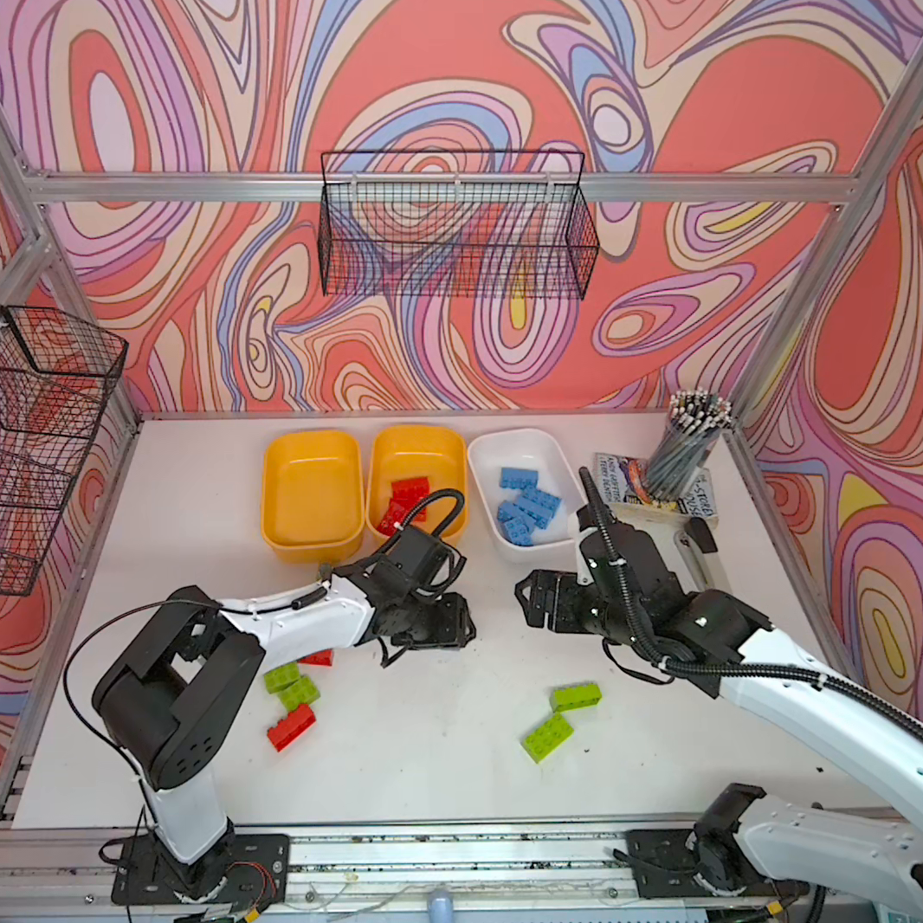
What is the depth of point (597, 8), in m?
0.80
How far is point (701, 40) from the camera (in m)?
0.82
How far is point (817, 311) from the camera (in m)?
1.06
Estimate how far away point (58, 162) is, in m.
0.92
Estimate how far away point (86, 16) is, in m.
0.79
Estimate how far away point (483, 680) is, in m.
0.91
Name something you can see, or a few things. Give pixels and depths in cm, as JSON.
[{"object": "blue lego", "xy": [508, 474], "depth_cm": 111.2}, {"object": "green lego", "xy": [542, 745], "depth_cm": 83.3}, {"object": "red lego", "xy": [288, 730], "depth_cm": 82.6}, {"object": "green lego right small", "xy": [585, 693], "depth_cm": 86.5}, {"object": "cup of pencils", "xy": [699, 416], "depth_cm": 96.6}, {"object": "green lego", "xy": [303, 692], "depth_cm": 87.0}]
